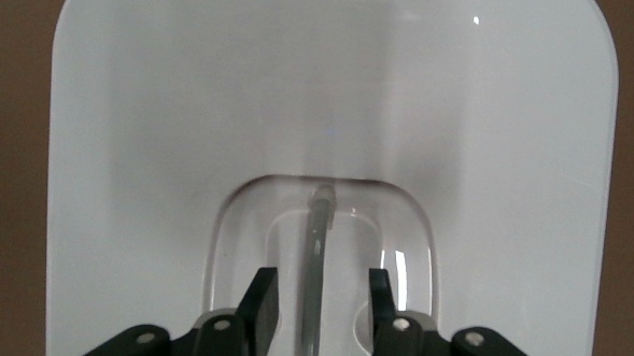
Work out whether, in its camera frame, the gripper shifts up or down to point straight at the handle near (x=314, y=262). Reply in plain English.
Up, in its own frame.
i need the depth for the handle near (x=314, y=262)
No need to be exact. Reply in plain English.
I'd say 0.17 m.
